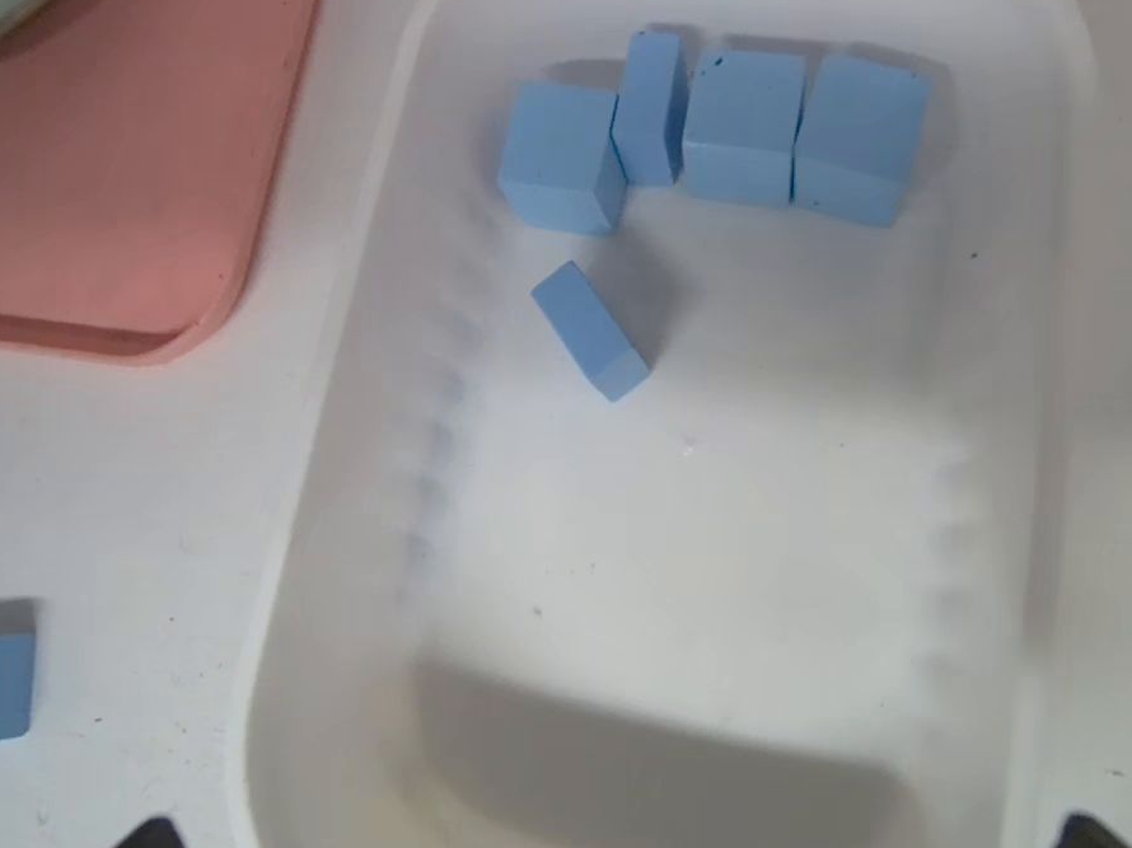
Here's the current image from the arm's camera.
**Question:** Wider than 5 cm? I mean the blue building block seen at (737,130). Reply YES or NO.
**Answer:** NO.

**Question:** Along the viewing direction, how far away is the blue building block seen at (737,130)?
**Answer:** 23.2 cm.

